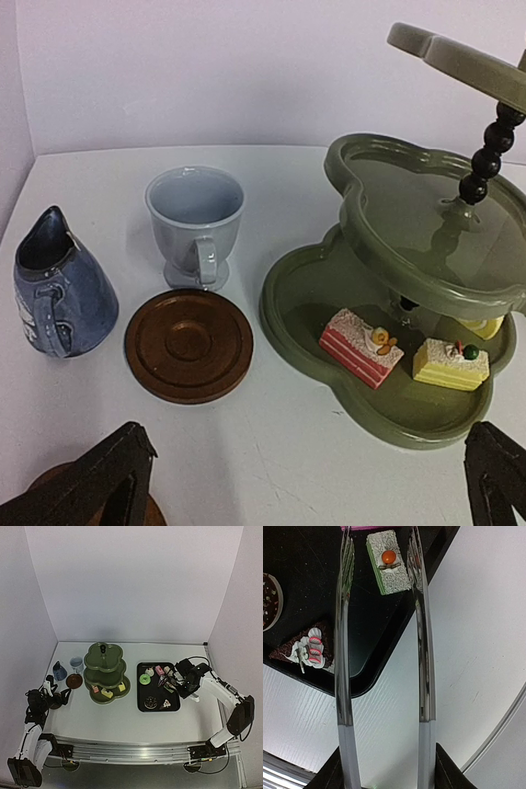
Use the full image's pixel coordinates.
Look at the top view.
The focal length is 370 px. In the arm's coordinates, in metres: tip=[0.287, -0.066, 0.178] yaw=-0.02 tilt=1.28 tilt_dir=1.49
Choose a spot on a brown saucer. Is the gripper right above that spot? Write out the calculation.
Brown saucer: pixel (186, 343)
Spot straight below the gripper: (255, 521)
Offset right in the image: about -0.071 m
Offset up in the image: about 0.136 m
Image right, in the arm's axes = (cos(yaw), sin(yaw)) = (cos(-0.02), sin(-0.02)) = (1.000, -0.020)
Image up, in the arm's axes = (-sin(yaw), cos(yaw)) = (0.020, 1.000)
Move = offset right * image right + offset up * image up = -0.071 * (1.000, -0.020) + 0.136 * (0.020, 1.000) = (-0.068, 0.137) m
Target = tip + move = (0.287, -0.066) + (-0.068, 0.137) = (0.219, 0.071) m
Length of the move = sqrt((-0.068)^2 + 0.137^2) = 0.153 m
Lined up (within 0.02 m)? 0.153 >= 0.02, so no
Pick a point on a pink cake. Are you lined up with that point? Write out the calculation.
Pink cake: pixel (362, 346)
Spot straight below the gripper: (255, 521)
Offset right in the image: about 0.071 m
Offset up in the image: about 0.136 m
Image right, in the arm's axes = (cos(yaw), sin(yaw)) = (cos(-0.02), sin(-0.02)) = (1.000, -0.020)
Image up, in the arm's axes = (-sin(yaw), cos(yaw)) = (0.020, 1.000)
Move = offset right * image right + offset up * image up = 0.071 * (1.000, -0.020) + 0.136 * (0.020, 1.000) = (0.074, 0.135) m
Target = tip + move = (0.287, -0.066) + (0.074, 0.135) = (0.361, 0.069) m
Length of the move = sqrt(0.074^2 + 0.135^2) = 0.154 m
Lined up (within 0.02 m)? 0.154 >= 0.02, so no
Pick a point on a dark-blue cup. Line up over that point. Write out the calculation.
Dark-blue cup: pixel (59, 294)
Spot straight below the gripper: (255, 521)
Offset right in the image: about -0.163 m
Offset up in the image: about 0.116 m
Image right, in the arm's axes = (cos(yaw), sin(yaw)) = (cos(-0.02), sin(-0.02)) = (1.000, -0.020)
Image up, in the arm's axes = (-sin(yaw), cos(yaw)) = (0.020, 1.000)
Move = offset right * image right + offset up * image up = -0.163 * (1.000, -0.020) + 0.116 * (0.020, 1.000) = (-0.161, 0.119) m
Target = tip + move = (0.287, -0.066) + (-0.161, 0.119) = (0.126, 0.053) m
Length of the move = sqrt((-0.161)^2 + 0.119^2) = 0.200 m
Lined up before the move (within 0.02 m)? 0.200 >= 0.02, so no
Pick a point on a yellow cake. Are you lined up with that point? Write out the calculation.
Yellow cake: pixel (449, 364)
Spot straight below the gripper: (255, 521)
Offset right in the image: about 0.152 m
Offset up in the image: about 0.127 m
Image right, in the arm's axes = (cos(yaw), sin(yaw)) = (cos(-0.02), sin(-0.02)) = (1.000, -0.020)
Image up, in the arm's axes = (-sin(yaw), cos(yaw)) = (0.020, 1.000)
Move = offset right * image right + offset up * image up = 0.152 * (1.000, -0.020) + 0.127 * (0.020, 1.000) = (0.155, 0.124) m
Target = tip + move = (0.287, -0.066) + (0.155, 0.124) = (0.442, 0.058) m
Length of the move = sqrt(0.155^2 + 0.124^2) = 0.198 m
Lined up (within 0.02 m)? 0.198 >= 0.02, so no
